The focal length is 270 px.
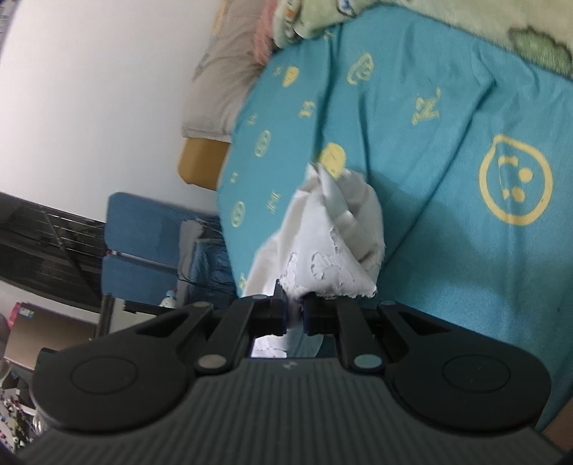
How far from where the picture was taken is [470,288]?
16.8cm

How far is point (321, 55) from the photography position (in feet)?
1.722

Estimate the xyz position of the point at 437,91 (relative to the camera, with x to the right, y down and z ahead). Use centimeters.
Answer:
(16.6, -14.8, 24.4)

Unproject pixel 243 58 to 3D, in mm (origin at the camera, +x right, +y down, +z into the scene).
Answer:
(-183, -635, 883)

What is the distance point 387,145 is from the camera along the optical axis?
0.293m

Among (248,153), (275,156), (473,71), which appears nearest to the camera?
(473,71)

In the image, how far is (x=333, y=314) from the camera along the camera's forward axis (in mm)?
91

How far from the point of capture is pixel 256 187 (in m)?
0.639

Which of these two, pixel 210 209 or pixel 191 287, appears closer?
pixel 191 287

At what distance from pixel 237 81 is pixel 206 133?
0.841 feet

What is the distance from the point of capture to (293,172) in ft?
1.583

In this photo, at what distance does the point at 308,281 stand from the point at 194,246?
107.0 centimetres

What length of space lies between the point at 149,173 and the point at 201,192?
0.303 m

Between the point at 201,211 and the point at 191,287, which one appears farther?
the point at 201,211

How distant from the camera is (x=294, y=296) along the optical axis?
111 millimetres

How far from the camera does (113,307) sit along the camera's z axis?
71.9cm

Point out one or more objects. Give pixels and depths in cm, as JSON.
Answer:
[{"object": "bedspread", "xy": [448, 250], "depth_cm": 19.5}]

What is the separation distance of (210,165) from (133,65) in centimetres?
64.5
